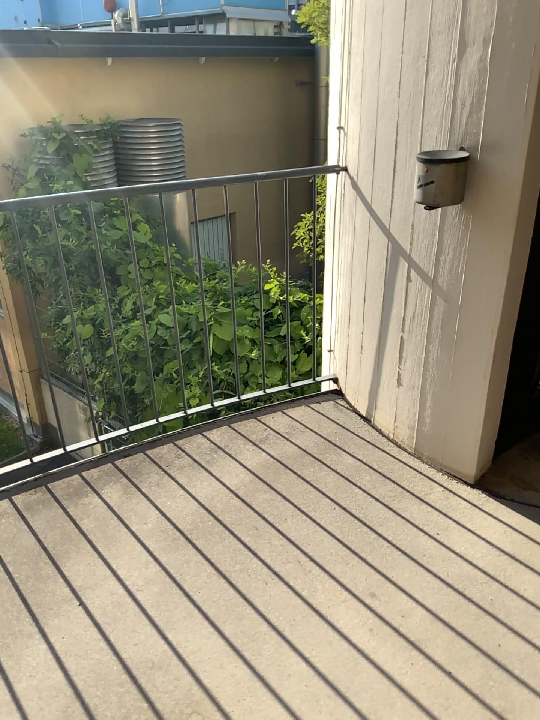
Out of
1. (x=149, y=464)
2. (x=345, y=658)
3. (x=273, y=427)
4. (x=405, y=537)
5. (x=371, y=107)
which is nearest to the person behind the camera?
(x=345, y=658)

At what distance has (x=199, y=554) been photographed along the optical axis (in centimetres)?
192

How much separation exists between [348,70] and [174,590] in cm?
193

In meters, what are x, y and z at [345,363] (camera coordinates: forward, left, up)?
(2.66, -0.33, -0.02)

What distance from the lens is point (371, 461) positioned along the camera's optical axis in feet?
7.66

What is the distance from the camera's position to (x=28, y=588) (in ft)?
5.93

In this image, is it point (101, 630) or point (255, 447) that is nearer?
point (101, 630)

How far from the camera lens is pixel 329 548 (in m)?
1.95

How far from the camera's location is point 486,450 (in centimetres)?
219

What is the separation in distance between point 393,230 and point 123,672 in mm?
1653

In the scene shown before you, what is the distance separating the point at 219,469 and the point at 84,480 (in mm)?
508

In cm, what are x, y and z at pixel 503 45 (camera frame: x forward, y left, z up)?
(165, -64, 86)

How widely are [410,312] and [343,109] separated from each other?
0.85m

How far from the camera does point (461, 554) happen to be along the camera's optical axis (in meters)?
1.92

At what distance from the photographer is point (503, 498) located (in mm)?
2150

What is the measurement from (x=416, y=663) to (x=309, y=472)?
0.84 meters

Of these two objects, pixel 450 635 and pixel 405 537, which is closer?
pixel 450 635

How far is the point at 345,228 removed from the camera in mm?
2479

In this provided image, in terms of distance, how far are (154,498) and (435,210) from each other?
55.2 inches

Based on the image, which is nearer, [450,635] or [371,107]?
[450,635]

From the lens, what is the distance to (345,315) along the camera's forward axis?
2.58m

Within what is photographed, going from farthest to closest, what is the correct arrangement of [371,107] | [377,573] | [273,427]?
[273,427]
[371,107]
[377,573]

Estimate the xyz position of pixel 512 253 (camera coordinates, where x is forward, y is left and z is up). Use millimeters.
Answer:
(1857, -748, 325)
